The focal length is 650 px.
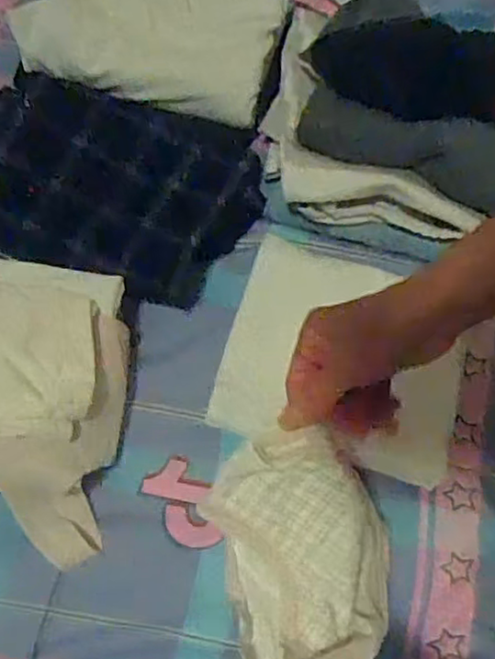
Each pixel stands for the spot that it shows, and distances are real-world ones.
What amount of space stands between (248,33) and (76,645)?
23.72 inches

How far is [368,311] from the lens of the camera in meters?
0.41

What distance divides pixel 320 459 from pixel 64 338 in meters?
0.26

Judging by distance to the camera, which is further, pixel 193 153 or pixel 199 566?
pixel 193 153

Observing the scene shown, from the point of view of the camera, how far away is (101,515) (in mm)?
578

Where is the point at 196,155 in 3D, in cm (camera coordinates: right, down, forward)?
(-5.2, -17.3, 66.3)

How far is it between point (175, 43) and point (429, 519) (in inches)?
20.37

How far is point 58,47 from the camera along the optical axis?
652mm

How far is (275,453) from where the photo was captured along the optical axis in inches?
16.58

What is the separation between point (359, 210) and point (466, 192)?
0.10m

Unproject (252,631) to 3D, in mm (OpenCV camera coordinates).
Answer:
(3, 202, 419)

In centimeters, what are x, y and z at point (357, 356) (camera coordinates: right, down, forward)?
(6.9, 1.7, 40.8)

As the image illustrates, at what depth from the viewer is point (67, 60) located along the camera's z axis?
0.66 m

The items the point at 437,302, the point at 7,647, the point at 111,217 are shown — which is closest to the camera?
the point at 437,302

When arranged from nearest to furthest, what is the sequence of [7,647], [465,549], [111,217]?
[7,647] < [465,549] < [111,217]

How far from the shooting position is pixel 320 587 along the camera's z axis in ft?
1.40

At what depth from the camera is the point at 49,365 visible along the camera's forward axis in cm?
54.3

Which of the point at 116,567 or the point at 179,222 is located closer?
the point at 116,567

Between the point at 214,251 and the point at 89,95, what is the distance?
0.20 m

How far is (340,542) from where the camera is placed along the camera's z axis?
43.2cm

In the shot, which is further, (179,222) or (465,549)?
(179,222)

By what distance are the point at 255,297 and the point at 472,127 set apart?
0.821 ft

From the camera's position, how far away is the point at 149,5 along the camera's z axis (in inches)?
25.97
